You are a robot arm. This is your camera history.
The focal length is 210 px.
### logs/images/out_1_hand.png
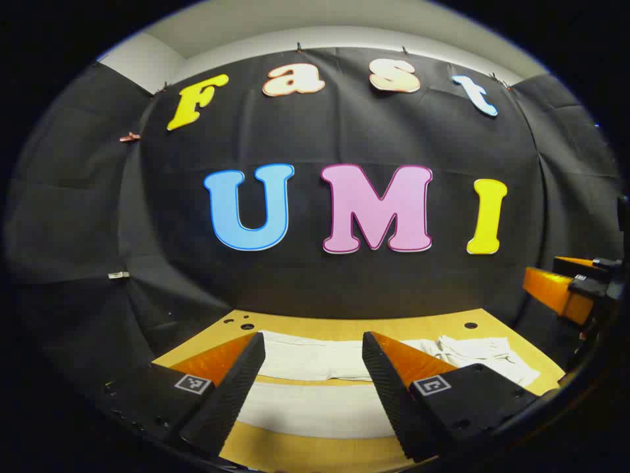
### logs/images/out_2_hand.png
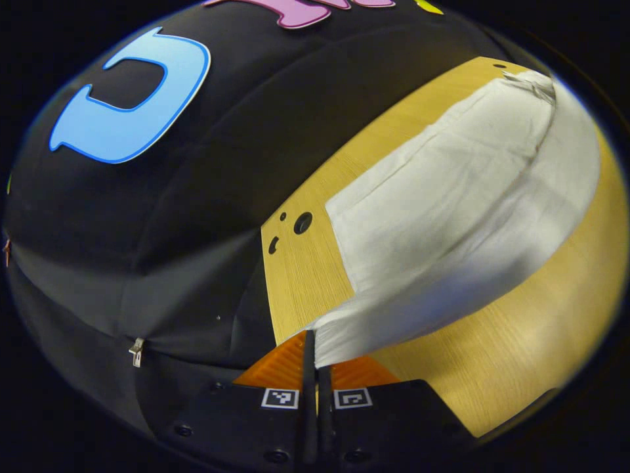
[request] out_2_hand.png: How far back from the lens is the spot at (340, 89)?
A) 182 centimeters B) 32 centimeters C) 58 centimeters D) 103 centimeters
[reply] B
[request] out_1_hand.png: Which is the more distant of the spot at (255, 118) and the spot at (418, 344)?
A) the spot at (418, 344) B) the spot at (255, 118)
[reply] B
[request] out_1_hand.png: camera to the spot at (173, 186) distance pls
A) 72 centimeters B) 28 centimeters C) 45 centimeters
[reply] A
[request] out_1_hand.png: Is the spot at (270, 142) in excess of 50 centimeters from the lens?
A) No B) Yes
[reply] B
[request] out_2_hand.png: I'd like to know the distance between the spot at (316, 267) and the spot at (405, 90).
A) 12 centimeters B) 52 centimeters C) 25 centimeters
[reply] B
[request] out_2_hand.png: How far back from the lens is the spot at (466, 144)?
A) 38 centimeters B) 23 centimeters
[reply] B
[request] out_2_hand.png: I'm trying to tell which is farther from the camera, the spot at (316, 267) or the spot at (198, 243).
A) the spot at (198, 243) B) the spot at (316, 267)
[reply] A
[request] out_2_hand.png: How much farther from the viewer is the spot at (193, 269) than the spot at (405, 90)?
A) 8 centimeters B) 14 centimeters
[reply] B
